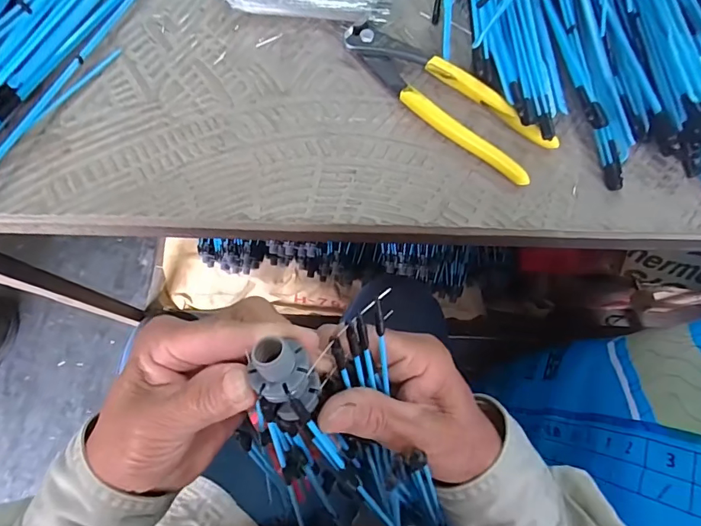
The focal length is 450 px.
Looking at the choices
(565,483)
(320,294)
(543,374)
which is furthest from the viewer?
(320,294)

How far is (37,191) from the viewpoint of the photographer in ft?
0.99

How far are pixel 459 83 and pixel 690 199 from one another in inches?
6.85

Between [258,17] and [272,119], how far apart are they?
92 mm

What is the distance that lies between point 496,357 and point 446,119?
818 mm

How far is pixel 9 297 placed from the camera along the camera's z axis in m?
1.00

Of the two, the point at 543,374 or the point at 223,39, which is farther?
the point at 543,374

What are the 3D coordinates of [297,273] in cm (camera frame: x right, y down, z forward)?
(-10.3, 2.0, 88.3)

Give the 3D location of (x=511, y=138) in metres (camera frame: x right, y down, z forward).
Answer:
(0.113, -0.087, 0.319)

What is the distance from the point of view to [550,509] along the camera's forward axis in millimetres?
245

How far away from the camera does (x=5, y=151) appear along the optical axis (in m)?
0.31

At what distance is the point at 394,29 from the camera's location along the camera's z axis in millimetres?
349

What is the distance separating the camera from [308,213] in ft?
1.00

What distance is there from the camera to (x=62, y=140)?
1.037ft

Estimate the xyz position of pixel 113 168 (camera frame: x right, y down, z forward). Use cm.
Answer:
(-16.2, -6.5, 31.1)

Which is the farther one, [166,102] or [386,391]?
[166,102]

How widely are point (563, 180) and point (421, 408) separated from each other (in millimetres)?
194

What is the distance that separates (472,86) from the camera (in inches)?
12.51

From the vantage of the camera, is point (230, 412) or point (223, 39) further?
point (223, 39)

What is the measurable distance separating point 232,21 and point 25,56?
0.472 ft

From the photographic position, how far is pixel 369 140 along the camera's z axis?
0.32 meters

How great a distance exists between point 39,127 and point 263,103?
15.6 cm

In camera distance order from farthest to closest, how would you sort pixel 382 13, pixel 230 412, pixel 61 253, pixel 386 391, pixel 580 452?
1. pixel 61 253
2. pixel 580 452
3. pixel 382 13
4. pixel 386 391
5. pixel 230 412
